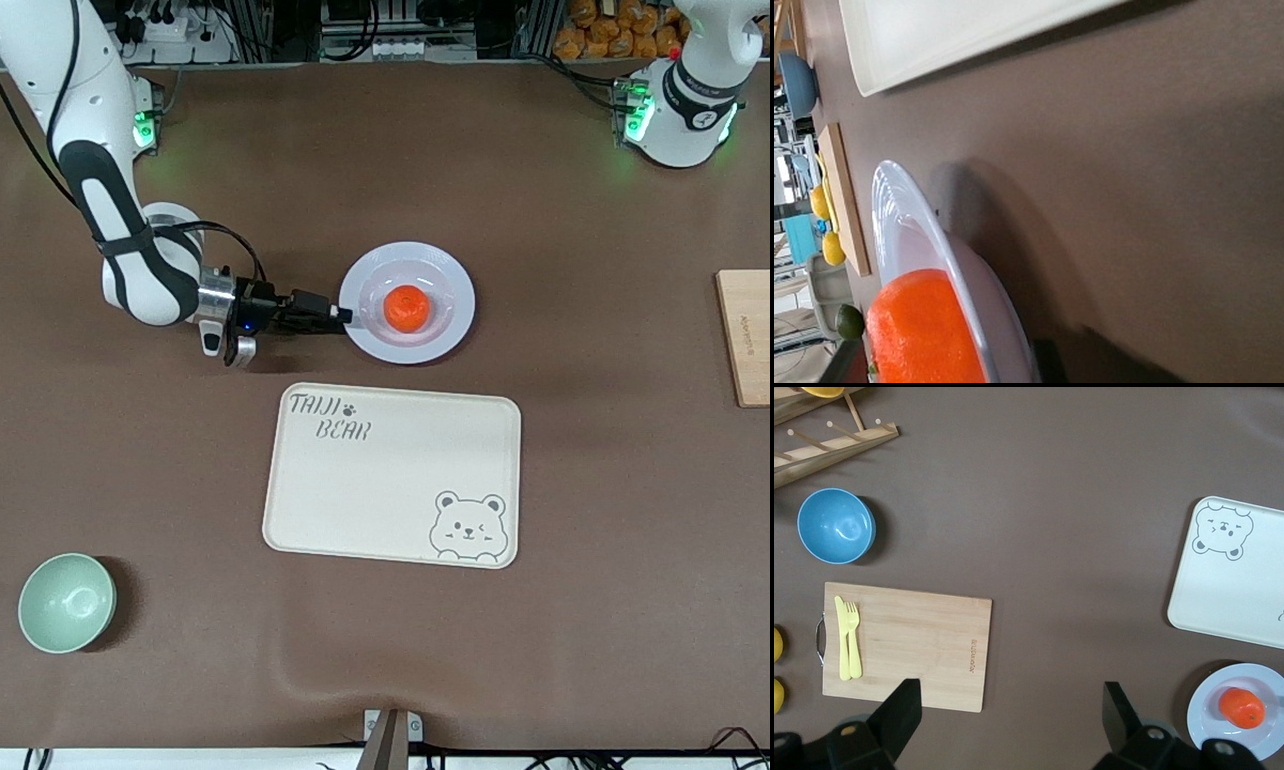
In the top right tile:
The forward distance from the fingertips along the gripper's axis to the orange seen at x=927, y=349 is 4 cm.
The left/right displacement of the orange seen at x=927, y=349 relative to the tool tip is 1 cm to the left.
